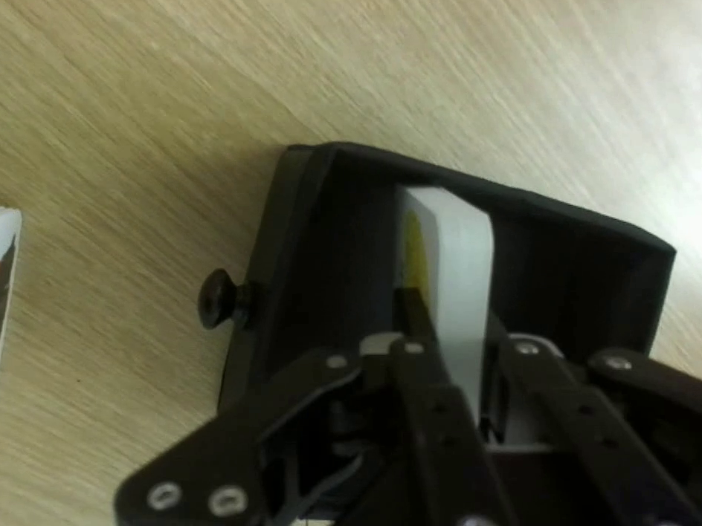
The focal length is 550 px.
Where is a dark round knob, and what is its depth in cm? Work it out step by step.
Position in the image: (233, 302)
Edges: (198, 299), (250, 299)
Span in the image = 250 - 198 = 52 px
Actual span: about 2.1 cm
Distance from the camera = focal length * actual span / span in the image = 550 * 2.1 / 52 = 22.2 cm
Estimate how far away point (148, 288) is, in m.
0.237
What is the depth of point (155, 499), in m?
0.082
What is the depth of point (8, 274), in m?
0.213
